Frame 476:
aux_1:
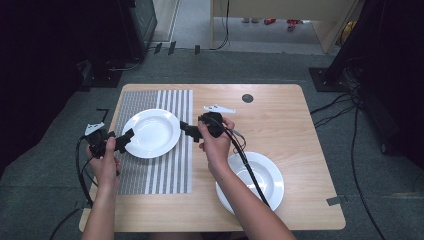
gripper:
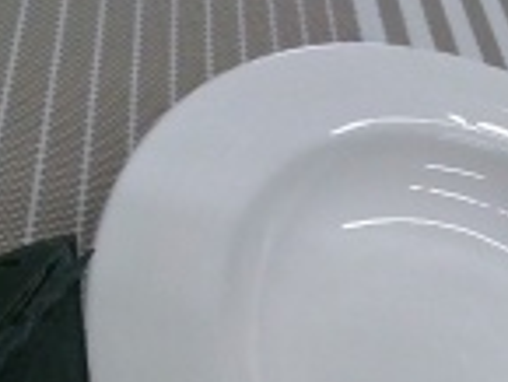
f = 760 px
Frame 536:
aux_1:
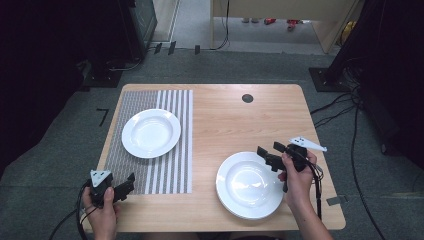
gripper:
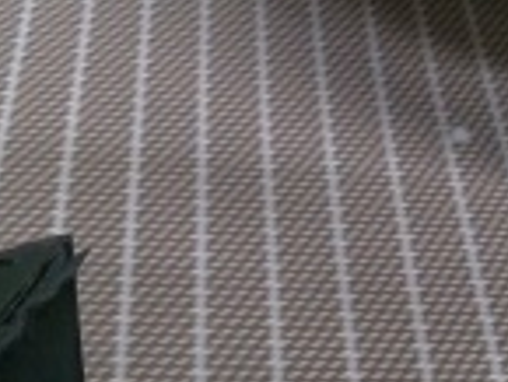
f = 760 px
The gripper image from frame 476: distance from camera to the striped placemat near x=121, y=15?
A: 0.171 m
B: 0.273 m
B
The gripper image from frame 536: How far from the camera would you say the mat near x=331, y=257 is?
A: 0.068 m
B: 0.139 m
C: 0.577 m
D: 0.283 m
B
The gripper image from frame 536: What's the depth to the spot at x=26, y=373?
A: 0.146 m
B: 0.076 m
B
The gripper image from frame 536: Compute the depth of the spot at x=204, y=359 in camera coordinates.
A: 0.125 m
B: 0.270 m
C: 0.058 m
A
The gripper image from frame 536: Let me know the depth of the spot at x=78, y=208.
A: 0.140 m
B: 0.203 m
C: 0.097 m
A
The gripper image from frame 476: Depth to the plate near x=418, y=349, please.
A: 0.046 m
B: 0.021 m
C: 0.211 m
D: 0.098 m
C
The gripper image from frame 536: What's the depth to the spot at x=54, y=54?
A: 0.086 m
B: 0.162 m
B
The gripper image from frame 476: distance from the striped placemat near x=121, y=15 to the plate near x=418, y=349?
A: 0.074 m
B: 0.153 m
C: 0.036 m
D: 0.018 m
B
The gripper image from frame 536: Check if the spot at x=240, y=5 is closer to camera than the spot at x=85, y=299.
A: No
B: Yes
A
